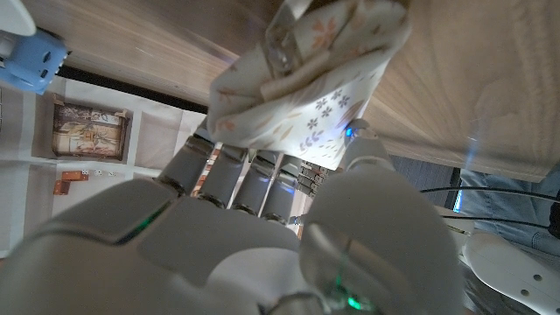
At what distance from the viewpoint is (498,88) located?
0.103 metres

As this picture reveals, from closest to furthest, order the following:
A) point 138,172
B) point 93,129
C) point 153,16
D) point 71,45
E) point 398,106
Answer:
point 153,16 < point 398,106 < point 71,45 < point 93,129 < point 138,172

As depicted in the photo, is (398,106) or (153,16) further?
(398,106)

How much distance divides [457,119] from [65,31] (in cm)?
37.2

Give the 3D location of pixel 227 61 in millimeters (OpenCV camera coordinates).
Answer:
(-40, -77, 161)

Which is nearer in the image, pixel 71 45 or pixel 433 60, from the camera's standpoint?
pixel 433 60

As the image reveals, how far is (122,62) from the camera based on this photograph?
0.874ft

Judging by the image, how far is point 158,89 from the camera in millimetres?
482

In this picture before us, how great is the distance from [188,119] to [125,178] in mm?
232

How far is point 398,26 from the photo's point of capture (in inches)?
2.80

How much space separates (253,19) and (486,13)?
87 millimetres

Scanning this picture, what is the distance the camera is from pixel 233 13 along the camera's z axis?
0.094 metres

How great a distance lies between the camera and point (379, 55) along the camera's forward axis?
0.244ft

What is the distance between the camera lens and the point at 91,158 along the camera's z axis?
1.644ft

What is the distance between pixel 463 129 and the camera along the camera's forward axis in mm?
195

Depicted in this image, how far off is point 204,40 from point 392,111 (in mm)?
177

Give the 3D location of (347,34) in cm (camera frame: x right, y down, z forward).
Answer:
(2.7, -4.5, 7.3)

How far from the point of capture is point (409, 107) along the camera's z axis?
0.166m

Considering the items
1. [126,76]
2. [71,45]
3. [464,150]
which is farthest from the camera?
[126,76]

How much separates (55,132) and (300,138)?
629 mm

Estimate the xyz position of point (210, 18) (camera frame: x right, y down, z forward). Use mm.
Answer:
(-35, -70, 103)

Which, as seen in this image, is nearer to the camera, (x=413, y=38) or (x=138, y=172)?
(x=413, y=38)

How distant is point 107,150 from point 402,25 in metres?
0.666
